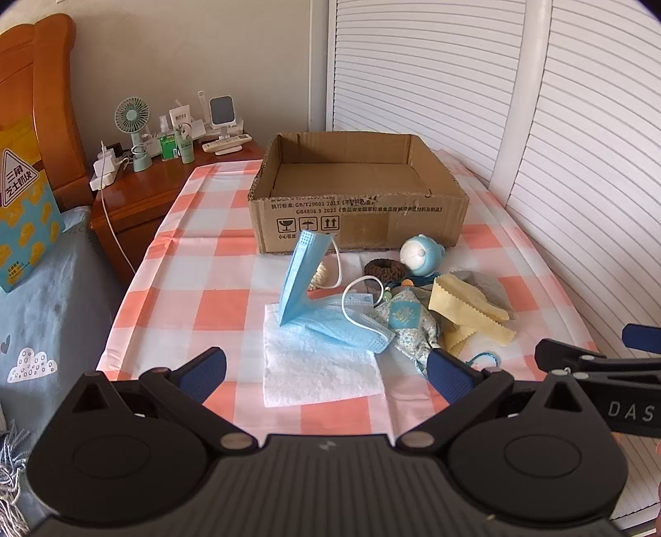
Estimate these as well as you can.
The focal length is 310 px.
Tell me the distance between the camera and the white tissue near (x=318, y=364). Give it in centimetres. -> 25.3 cm
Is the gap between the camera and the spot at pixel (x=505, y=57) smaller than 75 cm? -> yep
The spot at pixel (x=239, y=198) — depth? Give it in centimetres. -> 45.9 cm
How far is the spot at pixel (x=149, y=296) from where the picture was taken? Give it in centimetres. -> 30.6 cm
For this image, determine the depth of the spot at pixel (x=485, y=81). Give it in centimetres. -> 45.4 cm
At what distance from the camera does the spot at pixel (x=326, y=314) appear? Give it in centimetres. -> 26.4 cm
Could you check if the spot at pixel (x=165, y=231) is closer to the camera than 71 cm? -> yep
